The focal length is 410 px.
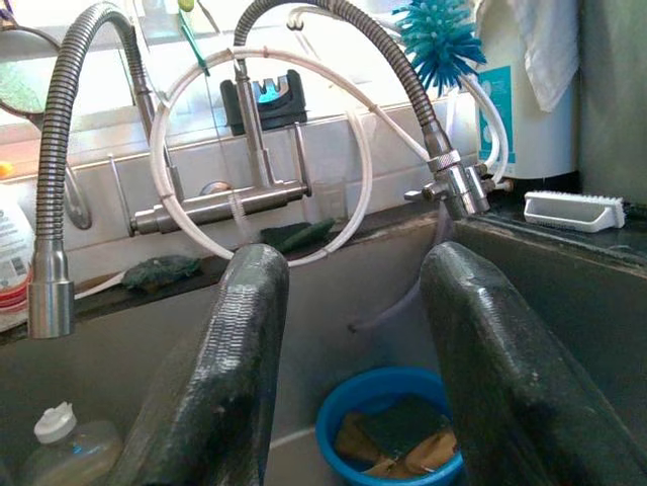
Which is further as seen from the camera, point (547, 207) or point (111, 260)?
point (111, 260)

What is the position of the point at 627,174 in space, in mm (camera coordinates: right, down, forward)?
(262, -57, 346)

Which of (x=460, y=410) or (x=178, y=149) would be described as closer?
(x=460, y=410)

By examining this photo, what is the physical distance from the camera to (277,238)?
437mm

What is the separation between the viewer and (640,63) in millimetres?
319

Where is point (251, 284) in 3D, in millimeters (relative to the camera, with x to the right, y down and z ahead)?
(-14, 8, 74)

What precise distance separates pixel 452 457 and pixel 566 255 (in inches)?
8.05

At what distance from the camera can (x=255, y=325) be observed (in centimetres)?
6.5

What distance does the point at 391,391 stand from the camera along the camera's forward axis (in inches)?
18.16

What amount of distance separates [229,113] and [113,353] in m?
0.267

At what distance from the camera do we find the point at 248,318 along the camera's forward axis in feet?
0.215

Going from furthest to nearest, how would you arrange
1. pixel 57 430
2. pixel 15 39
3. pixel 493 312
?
pixel 15 39 > pixel 57 430 > pixel 493 312

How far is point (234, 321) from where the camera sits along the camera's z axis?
2.54 inches

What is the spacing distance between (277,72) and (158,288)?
0.262m

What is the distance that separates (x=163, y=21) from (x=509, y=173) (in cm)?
37.8

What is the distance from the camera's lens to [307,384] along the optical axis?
1.505 ft

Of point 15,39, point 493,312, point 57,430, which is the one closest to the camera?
point 493,312

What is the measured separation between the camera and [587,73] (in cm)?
36.1

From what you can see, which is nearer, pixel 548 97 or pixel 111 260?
pixel 548 97

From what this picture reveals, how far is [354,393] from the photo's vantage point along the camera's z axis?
456 mm

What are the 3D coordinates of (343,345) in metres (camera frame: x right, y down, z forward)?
(0.019, 0.121, 0.463)

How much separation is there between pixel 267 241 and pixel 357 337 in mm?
153

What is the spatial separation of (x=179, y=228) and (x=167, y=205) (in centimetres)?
2.8
